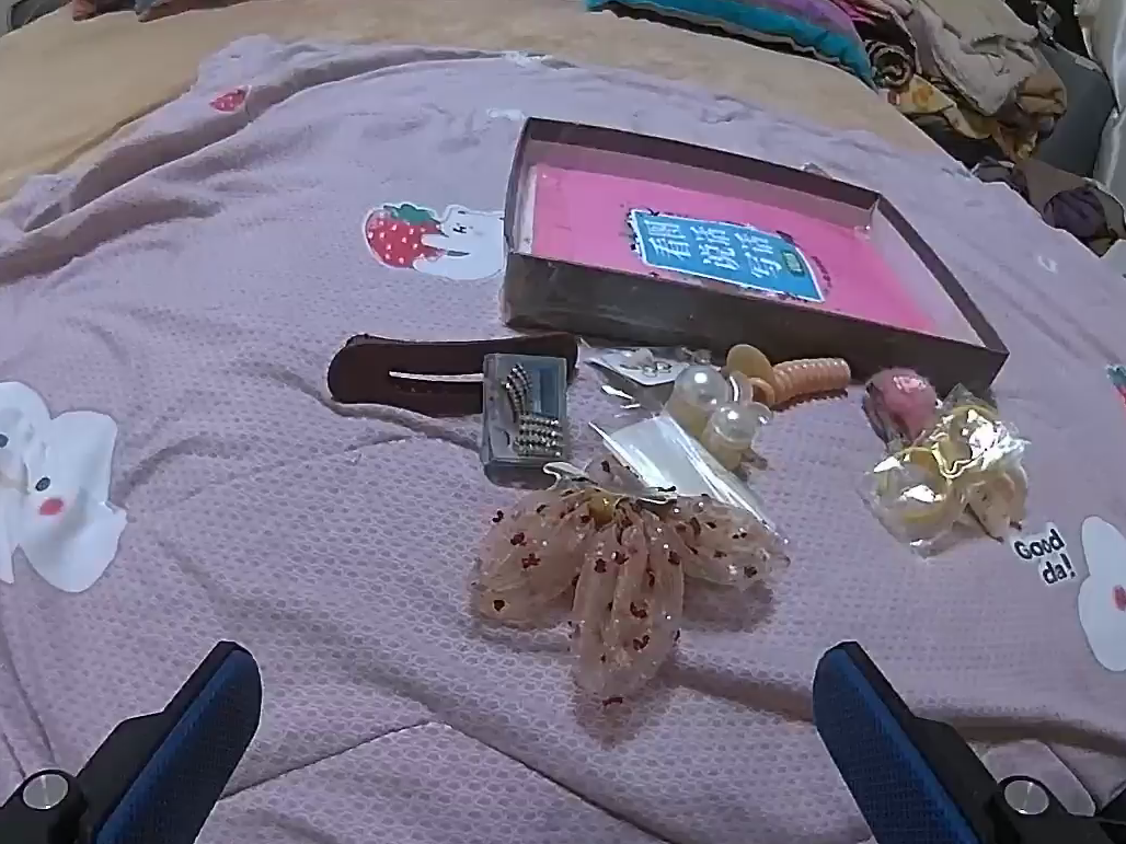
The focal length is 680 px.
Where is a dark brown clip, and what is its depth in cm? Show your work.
Pixel: (413, 370)
Opposite edges: (452, 340), (453, 417)
Span in pixels = sqrt((453 - 452)^2 + (417 - 340)^2) = 77 px
Real span ≈ 3.4 cm
Depth = focal length * real span / span in pixels = 680 * 3.4 / 77 = 30.0 cm
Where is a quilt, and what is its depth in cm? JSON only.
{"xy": [271, 296], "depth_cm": 32.7}
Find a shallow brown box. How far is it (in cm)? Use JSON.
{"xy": [736, 318], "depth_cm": 32.0}
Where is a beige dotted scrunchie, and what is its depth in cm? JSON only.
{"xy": [621, 564], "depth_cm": 20.2}
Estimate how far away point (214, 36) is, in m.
0.789
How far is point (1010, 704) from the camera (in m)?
0.221
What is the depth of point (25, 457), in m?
0.240
